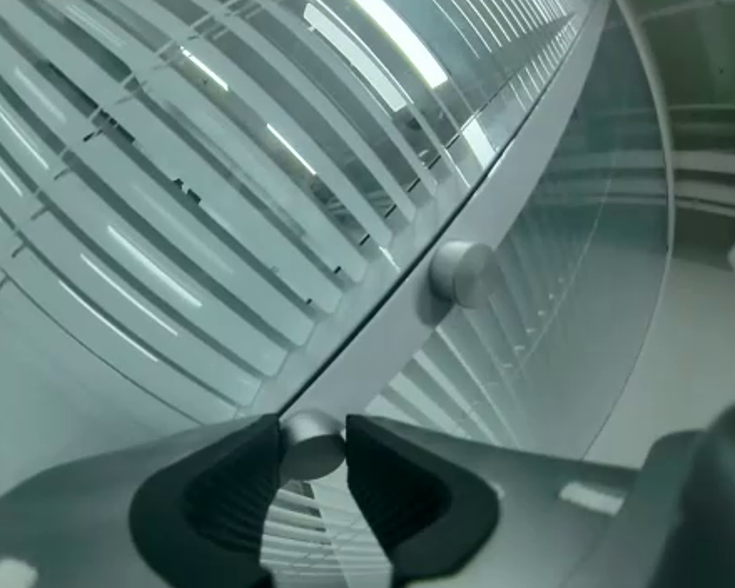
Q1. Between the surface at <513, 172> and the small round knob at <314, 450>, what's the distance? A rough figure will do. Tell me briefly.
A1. Close to 17 cm.

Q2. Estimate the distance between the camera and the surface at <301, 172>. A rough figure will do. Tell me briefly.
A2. About 11 cm.

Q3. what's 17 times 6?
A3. it's 102

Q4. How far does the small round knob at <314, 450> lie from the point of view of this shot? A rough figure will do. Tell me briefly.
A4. 10 cm or so.

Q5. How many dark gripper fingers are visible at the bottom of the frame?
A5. two fingers

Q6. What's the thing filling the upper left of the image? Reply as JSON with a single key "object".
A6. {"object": "rack of pale slats"}

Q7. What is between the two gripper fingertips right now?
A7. a round metallic knob

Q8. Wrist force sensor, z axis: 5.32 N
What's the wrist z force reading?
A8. The wrist z-axis force reads 5.32 N.

